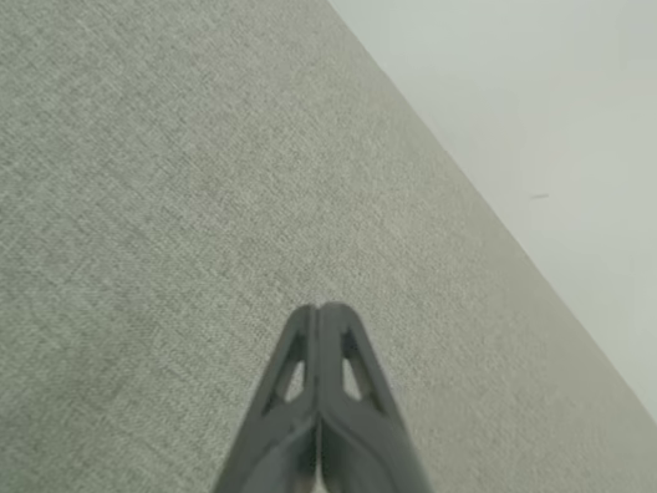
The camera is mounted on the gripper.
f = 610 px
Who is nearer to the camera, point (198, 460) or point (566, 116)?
Pretty sure it's point (198, 460).
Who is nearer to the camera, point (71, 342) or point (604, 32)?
Pretty sure it's point (71, 342).
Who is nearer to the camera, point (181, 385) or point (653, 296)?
Pretty sure it's point (181, 385).
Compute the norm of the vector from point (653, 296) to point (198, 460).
Close to 65.4 cm.
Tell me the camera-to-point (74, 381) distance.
Roughly 15.4 cm from the viewpoint.
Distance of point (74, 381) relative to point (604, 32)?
My estimate is 57.2 cm.
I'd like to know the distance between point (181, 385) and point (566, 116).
My estimate is 54.3 cm.
